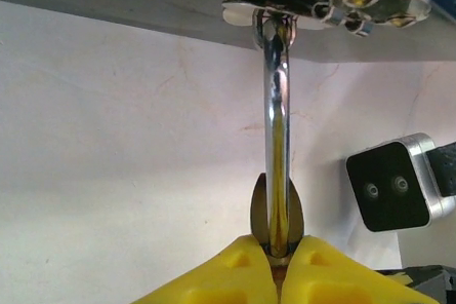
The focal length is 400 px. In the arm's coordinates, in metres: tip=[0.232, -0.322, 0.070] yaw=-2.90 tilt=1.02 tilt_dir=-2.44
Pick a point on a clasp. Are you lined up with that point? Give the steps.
Clasp: at (325, 1)
Where the gripper would land if lowered vertically: (147, 220)
Offset right in the image ≈ -0.015 m (measured parallel to the ground, though from here the point appears right of the landing spot)
Offset up in the image ≈ 0.054 m
Image right, in the arm's axes = (cos(yaw), sin(yaw)) = (cos(-2.90), sin(-2.90)) = (-0.971, -0.239)
Image up, in the arm's axes = (-sin(yaw), cos(yaw)) = (0.239, -0.971)
Move = offset right × image right + offset up × image up = -0.015 × (-0.971, -0.239) + 0.054 × (0.239, -0.971) = (0.027, -0.049) m
Target = tip + move = (0.232, -0.322) + (0.027, -0.049) = (0.259, -0.371) m
Length of the move = √(0.027² + (-0.049)²) = 0.056 m
Lined up (within 0.02 m)? 0.056 ≥ 0.02, so no
